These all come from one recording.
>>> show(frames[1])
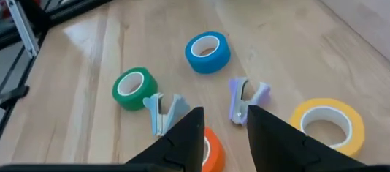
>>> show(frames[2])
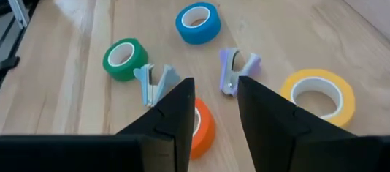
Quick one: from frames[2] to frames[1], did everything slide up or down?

down

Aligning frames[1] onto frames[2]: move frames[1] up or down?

up

